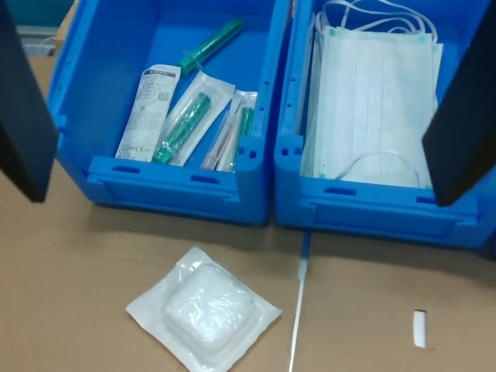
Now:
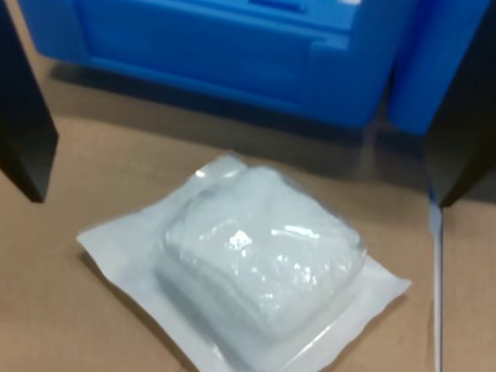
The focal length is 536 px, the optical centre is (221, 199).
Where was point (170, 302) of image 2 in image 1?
[171, 336]
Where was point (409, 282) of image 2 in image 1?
[281, 311]
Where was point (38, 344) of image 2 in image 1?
[117, 362]
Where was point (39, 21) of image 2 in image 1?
[87, 192]
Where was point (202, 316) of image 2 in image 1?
[184, 343]
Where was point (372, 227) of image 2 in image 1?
[269, 279]
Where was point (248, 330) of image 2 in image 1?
[202, 349]
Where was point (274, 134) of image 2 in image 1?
[220, 226]
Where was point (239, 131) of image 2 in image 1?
[201, 227]
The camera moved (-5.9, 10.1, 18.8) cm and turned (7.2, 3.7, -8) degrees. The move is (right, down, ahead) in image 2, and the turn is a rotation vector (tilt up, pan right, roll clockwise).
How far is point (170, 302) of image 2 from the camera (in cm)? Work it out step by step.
In image 1: (171, 336)
Lens distortion: small
Corrected for the turn = (171, 336) rotated by (-7.2, -3.7, 8) degrees = (109, 401)
Shift in y = 401 - 302 = 99 px
Pixels from centre = 401 - 199 = 202 px
Depth = (focal length * move down - pixels from centre * move ahead) / shift = (536 * 10.1 - 202 * 18.8) / 99 = (5413.6 - 3797.6) / 99 = 1616 / 99 = 16.3 cm
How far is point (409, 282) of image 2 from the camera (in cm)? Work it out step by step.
In image 1: (281, 311)
Lens distortion: small
Corrected for the turn = (281, 311) rotated by (-7.2, -3.7, 8) degrees = (226, 388)
Shift in x = 226 - 409 = -183 px
Pixels from centre = 226 - 221 = 5 px
Depth = (focal length * move right - pixels from centre * move ahead) / shift = (536 * (-5.9) - 5 * 18.8) / (-183) = (-3162.4 - 94) / (-183) = -3256.4 / (-183) = 17.8 cm
